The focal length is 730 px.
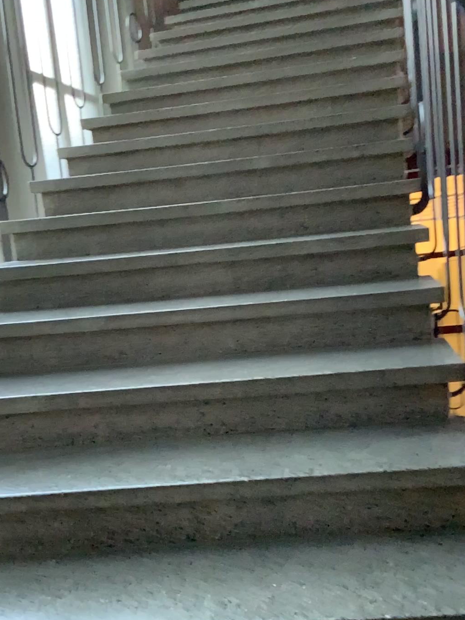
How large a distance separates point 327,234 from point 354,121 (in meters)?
1.06

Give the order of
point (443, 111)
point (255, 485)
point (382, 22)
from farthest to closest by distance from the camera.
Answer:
point (382, 22) → point (443, 111) → point (255, 485)

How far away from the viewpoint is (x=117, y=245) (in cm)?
279

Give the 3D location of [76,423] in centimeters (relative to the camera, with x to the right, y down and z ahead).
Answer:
(-43, 31, 200)

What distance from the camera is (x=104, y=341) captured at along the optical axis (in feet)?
7.38

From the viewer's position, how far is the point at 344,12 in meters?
4.44

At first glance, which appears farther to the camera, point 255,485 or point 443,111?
point 443,111

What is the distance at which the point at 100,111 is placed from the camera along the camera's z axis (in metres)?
3.96

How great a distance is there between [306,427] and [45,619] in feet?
2.58

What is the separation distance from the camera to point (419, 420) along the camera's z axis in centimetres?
184

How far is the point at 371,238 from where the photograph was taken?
235cm

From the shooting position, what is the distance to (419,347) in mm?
1988

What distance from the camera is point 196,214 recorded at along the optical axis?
9.34 ft

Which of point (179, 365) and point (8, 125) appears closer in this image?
point (179, 365)

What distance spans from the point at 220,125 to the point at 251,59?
3.06 ft

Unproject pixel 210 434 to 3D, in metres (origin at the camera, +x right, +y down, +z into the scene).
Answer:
(-0.06, 0.33, 1.90)

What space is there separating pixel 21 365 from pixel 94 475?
2.20ft

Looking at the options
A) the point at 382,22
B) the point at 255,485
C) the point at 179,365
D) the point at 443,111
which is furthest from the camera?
the point at 382,22

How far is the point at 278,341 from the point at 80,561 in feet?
2.82

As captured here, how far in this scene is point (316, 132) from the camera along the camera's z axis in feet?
10.5

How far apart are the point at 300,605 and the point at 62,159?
8.83 ft

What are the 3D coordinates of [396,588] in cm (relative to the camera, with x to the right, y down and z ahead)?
(31, 53, 136)
